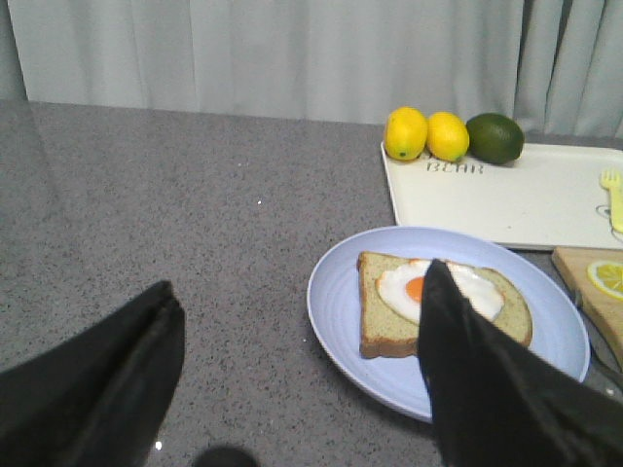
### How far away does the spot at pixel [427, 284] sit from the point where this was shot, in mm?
115 millimetres or so.

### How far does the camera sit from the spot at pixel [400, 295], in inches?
It's roughly 16.0 inches from the lens.

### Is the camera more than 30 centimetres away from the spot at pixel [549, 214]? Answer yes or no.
yes

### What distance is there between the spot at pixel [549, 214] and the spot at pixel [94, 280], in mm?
Estimated: 513 millimetres.

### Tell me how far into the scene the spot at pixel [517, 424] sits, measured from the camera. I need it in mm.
Somewhere near 75 millimetres.

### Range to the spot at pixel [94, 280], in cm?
45.2 centimetres or so.

